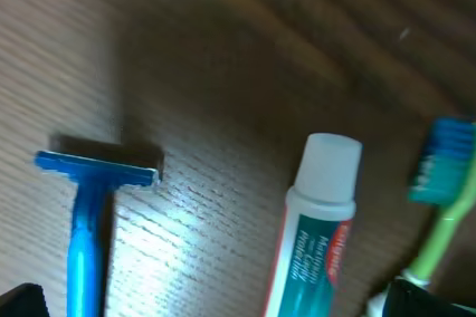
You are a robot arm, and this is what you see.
Euclidean distance to the blue razor at (100, 176) from fingertips = 56 mm
Euclidean distance to the toothbrush at (463, 143) from fingertips = 99 mm
